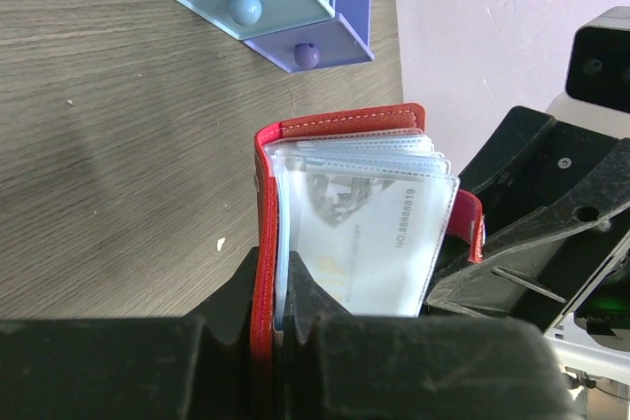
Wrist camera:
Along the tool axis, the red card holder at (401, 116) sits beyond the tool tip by 3.7 cm.
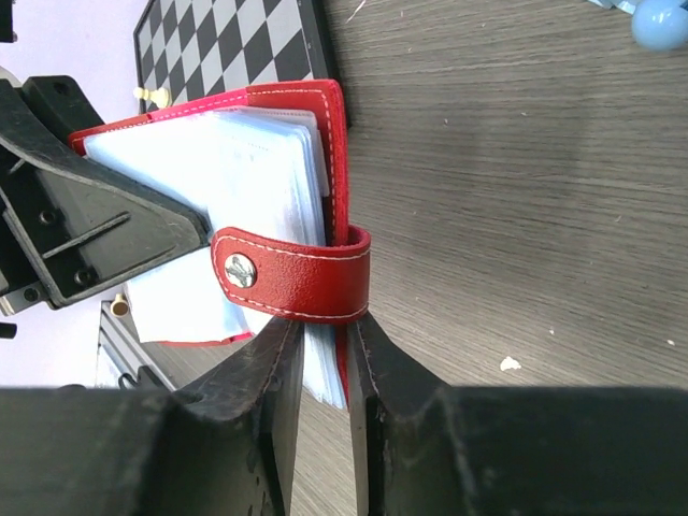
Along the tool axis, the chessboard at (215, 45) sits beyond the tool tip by 32.8 cm.
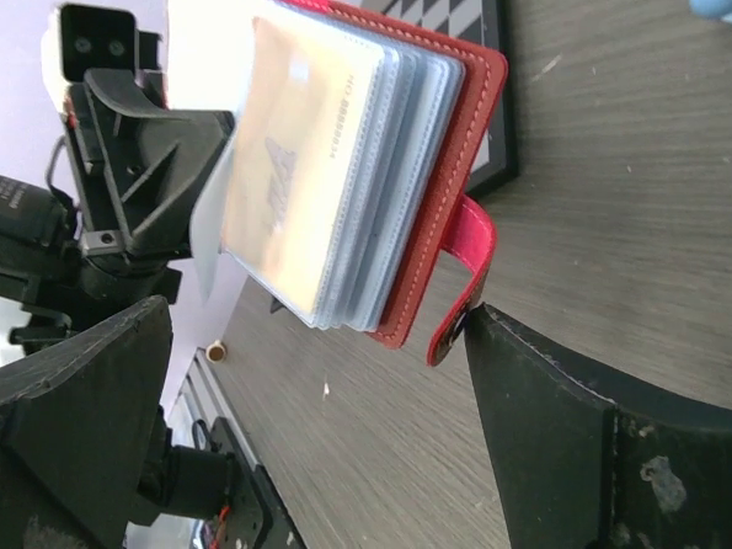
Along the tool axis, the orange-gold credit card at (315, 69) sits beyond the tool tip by 6.1 cm.
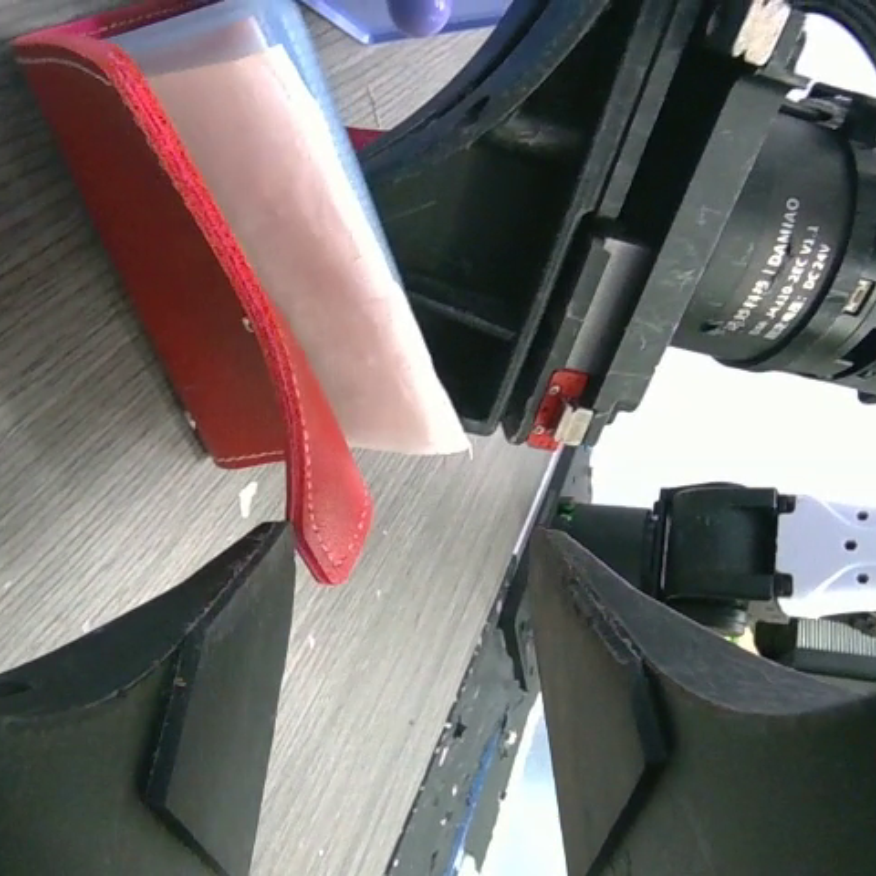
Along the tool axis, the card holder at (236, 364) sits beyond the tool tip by 4.6 cm.
